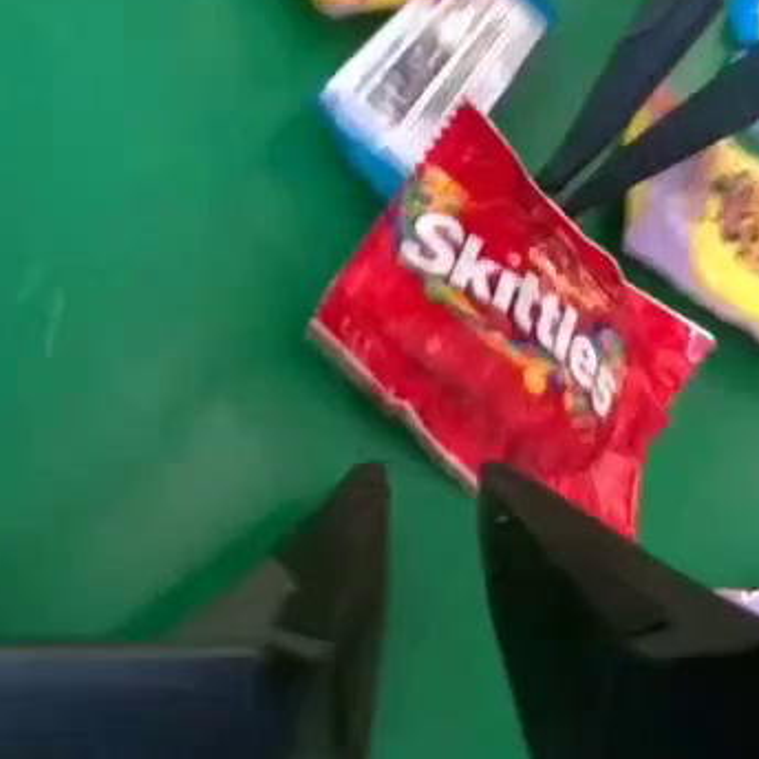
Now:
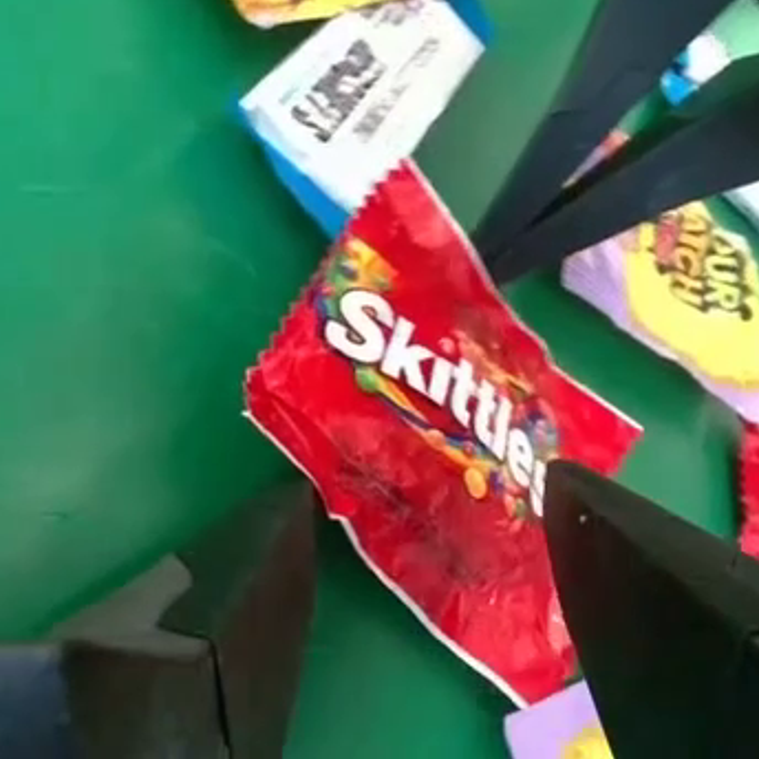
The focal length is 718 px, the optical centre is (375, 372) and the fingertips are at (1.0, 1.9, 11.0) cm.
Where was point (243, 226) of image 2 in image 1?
[321, 206]
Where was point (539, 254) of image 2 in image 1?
[605, 186]
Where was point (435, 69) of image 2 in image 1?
[502, 48]
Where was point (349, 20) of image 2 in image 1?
[419, 7]
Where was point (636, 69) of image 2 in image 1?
out of view
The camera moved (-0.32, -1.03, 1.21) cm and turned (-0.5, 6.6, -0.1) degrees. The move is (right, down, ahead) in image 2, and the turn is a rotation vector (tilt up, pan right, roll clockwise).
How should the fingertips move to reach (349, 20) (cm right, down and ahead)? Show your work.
Match in image 1: (419, 7)
Lens distortion: small
Without the rotation = (419, 7) rotated by (0.5, -6.6, 0.1) degrees = (337, -1)
Parallax in y = -1 − 20 = -21 px
Pixels from centre = -1 − 372 = -373 px
Depth = (focal length × move down − pixels from centre × move ahead) / parallax = (718 × (-1.03) − (-373) × 1.21) / (-21) = (-739.54 − (-451.33)) / (-21) = -288.21 / (-21) = 13.7 cm
Right of the camera = (x − centre x) × depth / focal length = (349 − 375) × 13.7 / 718 = -0.5 cm
Down from the camera = (y − centre y) × depth / focal length = (20 − 372) × 13.7 / 718 = -6.7 cm
Offset = (right, down, depth) − fingertips = (-0.5, -6.7, 13.7) − (1.0, 1.9, 11.0) = (-1.5, -8.6, 2.7) cm
Between the fingers? no
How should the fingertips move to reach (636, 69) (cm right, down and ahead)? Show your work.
Match in image 1: out of view, so can't triangulate
Depth ≈ 12.0 cm
Right of the camera = (x − centre x) × depth / focal length = (636 − 375) × 12.0 / 718 = 4.4 cm
Down from the camera = (y − centre y) × depth / focal length = (69 − 372) × 12.0 / 718 = -5.1 cm
Offset = (right, down, depth) − fingertips = (4.4, -5.1, 12.0) − (1.0, 1.9, 11.0) = (3.4, -7.0, 1.0) cm
Between the fingers? no
